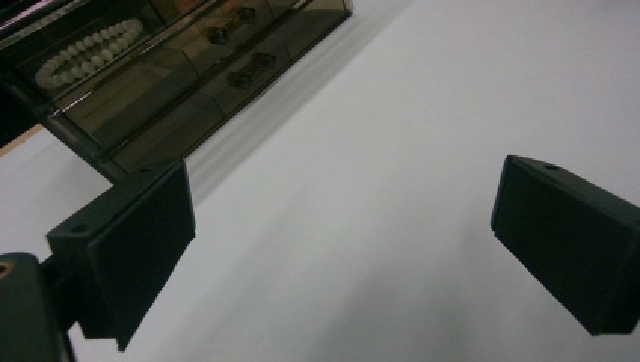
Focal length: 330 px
Distance between the spot at pixel (153,67) and the spot at pixel (587,30) please
I need it in centimetres. Format: JSON Answer: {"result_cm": 24.6}
How much further from the camera does the spot at pixel (40,227) appear to be than the spot at pixel (587,30)? I need it in centimetres. Format: JSON Answer: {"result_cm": 4.5}
Please tell me the depth of the spot at pixel (526,198) as seen from the camera. I need it in centimetres. Format: JSON Answer: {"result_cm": 8.2}
Could you estimate how far the spot at pixel (153,67) is from the camera? I need it in centimetres. Format: JSON Answer: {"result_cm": 18.9}
Which is nearer to us in this shot, the spot at pixel (160,88) or the spot at pixel (189,234)? Format: JSON Answer: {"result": "spot at pixel (189,234)"}
camera to the spot at pixel (104,156) distance pls
I need it in centimetres. Format: JSON Answer: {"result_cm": 18.5}
